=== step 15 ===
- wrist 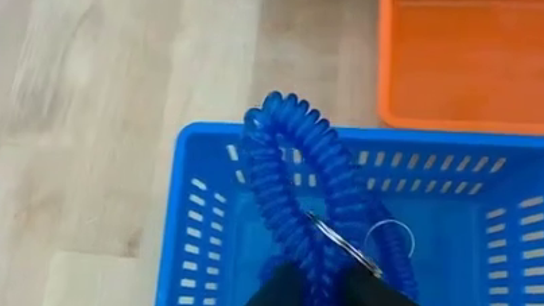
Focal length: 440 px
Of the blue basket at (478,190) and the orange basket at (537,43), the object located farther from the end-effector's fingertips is the orange basket.
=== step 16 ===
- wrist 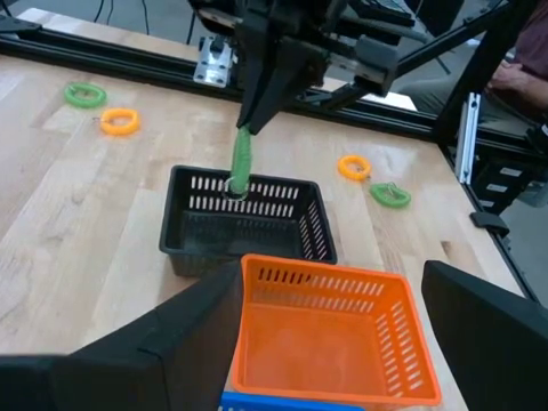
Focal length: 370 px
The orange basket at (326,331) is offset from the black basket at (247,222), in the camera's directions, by 8.2cm right, 9.8cm down and 7.1cm back.
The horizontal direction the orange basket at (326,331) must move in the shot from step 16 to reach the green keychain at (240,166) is left.
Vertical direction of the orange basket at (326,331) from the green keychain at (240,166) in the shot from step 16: down
